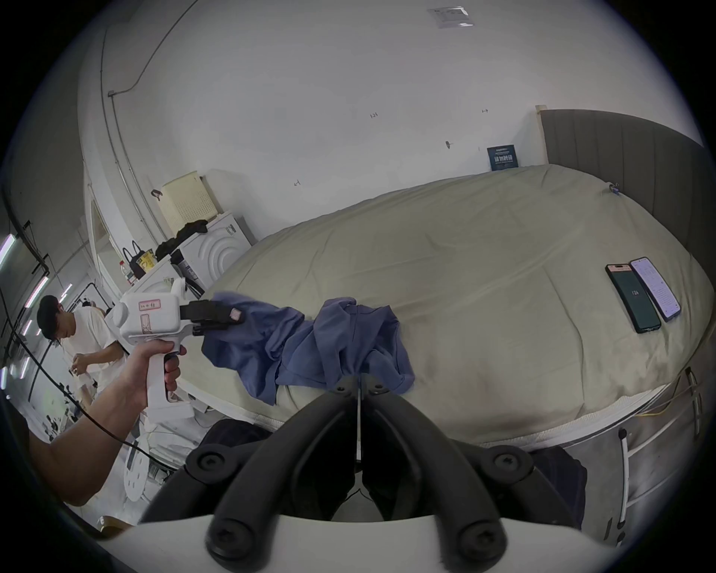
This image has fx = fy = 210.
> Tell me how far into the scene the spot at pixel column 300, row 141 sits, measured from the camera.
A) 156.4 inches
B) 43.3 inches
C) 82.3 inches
B) 43.3 inches
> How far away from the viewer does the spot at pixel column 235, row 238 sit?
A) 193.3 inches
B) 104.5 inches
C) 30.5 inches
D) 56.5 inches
D) 56.5 inches
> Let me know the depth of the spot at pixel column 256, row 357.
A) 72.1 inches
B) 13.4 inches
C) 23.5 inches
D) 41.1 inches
B) 13.4 inches
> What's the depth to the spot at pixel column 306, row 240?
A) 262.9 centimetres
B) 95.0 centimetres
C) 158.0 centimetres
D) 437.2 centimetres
B) 95.0 centimetres
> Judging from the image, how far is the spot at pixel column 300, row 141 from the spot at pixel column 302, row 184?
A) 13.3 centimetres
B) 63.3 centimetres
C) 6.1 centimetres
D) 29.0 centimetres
D) 29.0 centimetres
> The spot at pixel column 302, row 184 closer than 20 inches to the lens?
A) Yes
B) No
B) No
